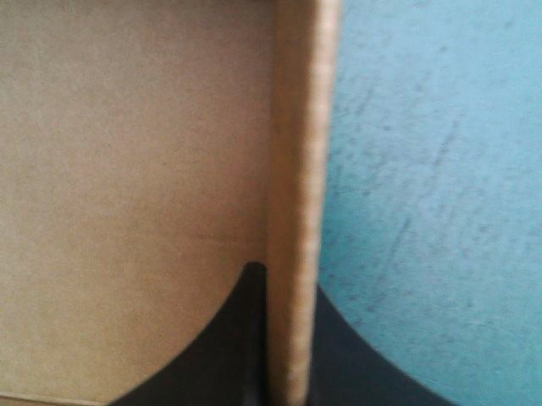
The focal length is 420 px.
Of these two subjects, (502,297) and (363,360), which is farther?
(502,297)

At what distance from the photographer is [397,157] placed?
0.214m

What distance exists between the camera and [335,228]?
21.9 centimetres

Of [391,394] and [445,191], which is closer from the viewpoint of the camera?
[391,394]

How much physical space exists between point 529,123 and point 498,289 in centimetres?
8.5

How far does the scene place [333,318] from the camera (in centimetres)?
8.8

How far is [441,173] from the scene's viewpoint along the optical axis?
21.3cm

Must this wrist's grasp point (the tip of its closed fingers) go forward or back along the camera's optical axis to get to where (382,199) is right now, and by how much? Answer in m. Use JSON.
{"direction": "forward", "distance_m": 0.094}

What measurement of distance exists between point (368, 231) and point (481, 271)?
59 mm

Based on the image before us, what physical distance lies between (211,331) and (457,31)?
193mm

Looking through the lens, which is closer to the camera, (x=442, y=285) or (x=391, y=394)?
(x=391, y=394)

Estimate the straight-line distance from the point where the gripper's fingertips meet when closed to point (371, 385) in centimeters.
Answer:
6.0

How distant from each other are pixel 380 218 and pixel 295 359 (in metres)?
0.160

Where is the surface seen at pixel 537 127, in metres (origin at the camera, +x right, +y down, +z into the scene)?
(0.131, -0.028, 0.207)

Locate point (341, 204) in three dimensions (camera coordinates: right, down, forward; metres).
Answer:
(0.037, 0.011, 0.218)

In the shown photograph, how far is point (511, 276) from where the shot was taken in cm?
21.2

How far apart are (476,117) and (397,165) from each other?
0.146ft

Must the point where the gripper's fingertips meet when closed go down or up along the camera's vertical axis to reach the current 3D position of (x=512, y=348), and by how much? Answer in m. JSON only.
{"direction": "down", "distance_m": 0.052}

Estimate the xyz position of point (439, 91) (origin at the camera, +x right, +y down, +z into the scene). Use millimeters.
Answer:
(84, -46, 211)

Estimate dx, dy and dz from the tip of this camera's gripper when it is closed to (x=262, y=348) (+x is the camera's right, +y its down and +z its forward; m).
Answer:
(-0.003, 0.001, -0.038)

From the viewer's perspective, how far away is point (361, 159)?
0.708ft

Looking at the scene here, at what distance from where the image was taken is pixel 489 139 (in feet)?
0.689

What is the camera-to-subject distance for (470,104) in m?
0.210

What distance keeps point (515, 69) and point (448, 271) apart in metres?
0.105

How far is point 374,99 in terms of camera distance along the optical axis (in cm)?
21.3
